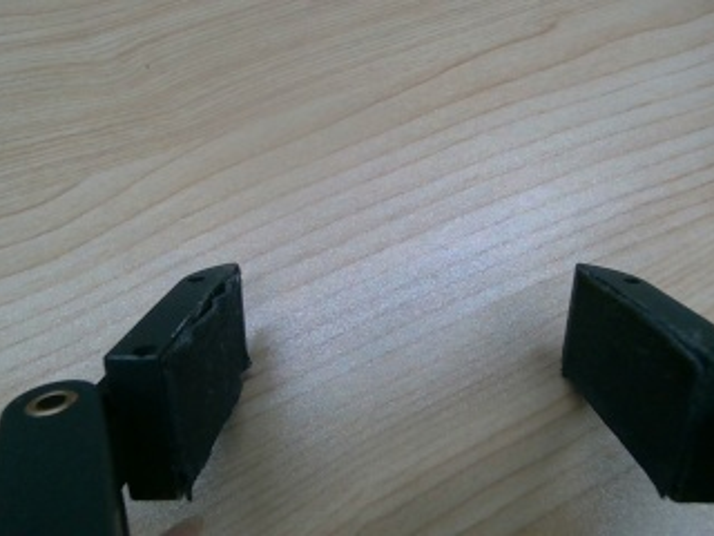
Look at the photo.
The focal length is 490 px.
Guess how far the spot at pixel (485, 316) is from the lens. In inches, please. 4.3 inches.
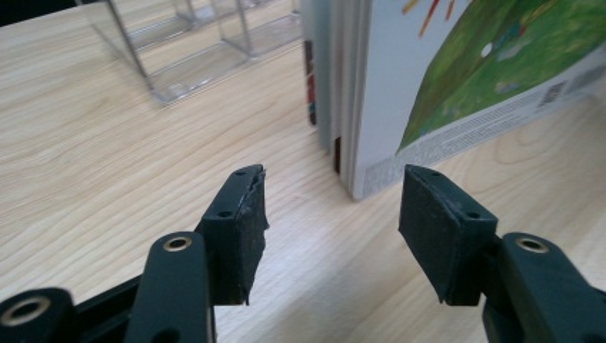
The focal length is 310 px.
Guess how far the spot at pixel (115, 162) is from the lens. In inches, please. 7.4 inches.
